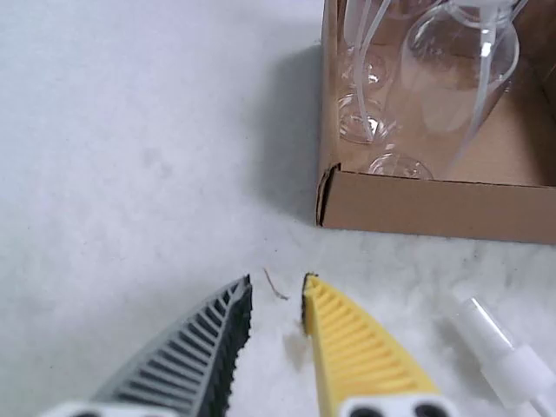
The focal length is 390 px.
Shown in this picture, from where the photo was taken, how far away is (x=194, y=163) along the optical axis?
0.23 meters

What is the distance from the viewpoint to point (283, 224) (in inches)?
8.07

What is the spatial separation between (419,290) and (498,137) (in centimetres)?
12.1

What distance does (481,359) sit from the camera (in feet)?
0.56

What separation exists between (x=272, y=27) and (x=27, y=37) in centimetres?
17.6

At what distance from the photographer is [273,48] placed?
0.27 metres

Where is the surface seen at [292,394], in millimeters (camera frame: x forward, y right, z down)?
(168, 5, 79)

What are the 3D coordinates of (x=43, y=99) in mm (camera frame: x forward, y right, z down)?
(250, -150, -70)

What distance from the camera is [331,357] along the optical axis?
9.8cm

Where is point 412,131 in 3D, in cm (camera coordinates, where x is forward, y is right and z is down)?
(24.0, 8.1, -4.8)

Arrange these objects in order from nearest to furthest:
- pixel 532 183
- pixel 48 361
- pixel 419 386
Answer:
pixel 419 386 < pixel 48 361 < pixel 532 183

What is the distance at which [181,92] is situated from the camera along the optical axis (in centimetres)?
25.3

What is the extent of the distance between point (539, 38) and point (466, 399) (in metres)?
0.24

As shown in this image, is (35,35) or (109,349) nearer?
(109,349)

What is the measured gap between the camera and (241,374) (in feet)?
0.56

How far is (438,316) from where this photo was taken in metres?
0.18

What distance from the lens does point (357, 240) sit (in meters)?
0.20

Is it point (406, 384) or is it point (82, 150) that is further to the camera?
point (82, 150)

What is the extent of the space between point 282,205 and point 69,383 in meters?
0.13

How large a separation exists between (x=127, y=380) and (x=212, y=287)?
0.10 metres

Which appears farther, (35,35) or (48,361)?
(35,35)

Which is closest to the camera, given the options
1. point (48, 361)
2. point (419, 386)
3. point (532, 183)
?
point (419, 386)

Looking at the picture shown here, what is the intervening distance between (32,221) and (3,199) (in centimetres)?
2.5
